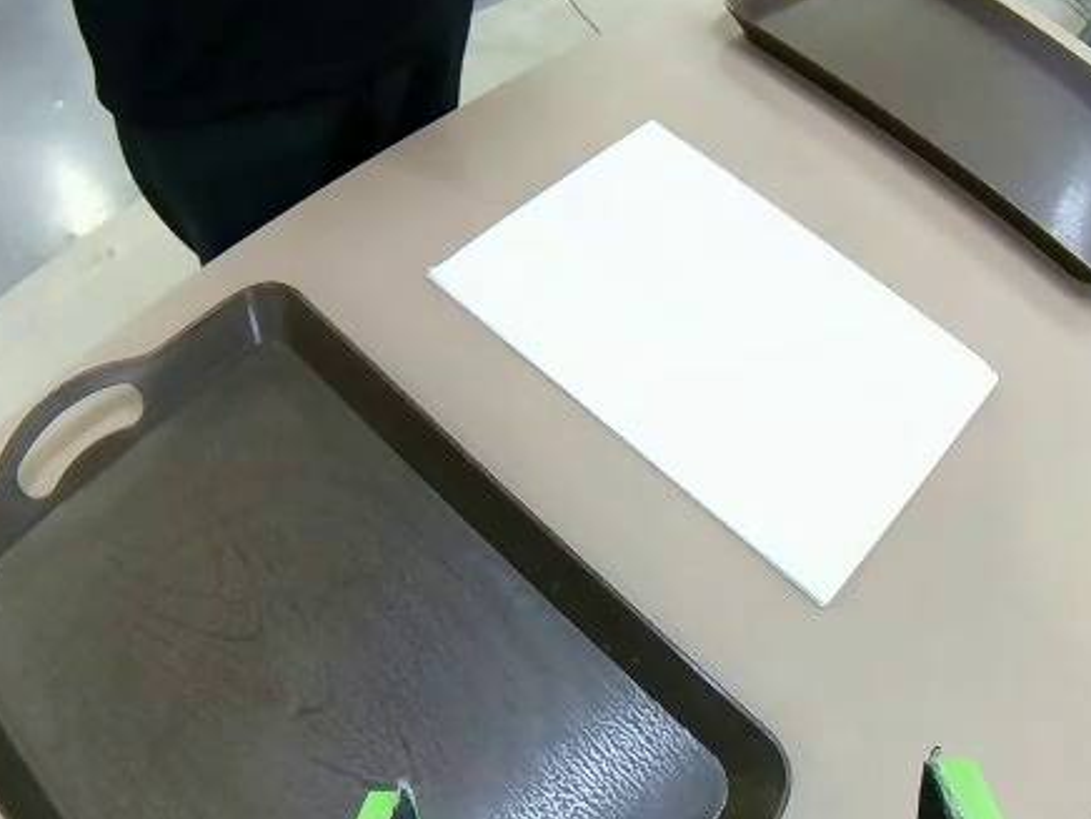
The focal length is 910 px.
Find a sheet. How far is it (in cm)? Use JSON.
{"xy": [714, 354], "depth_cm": 52.3}
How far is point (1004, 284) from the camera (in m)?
0.605
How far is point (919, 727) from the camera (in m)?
0.450
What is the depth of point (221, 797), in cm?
36.2
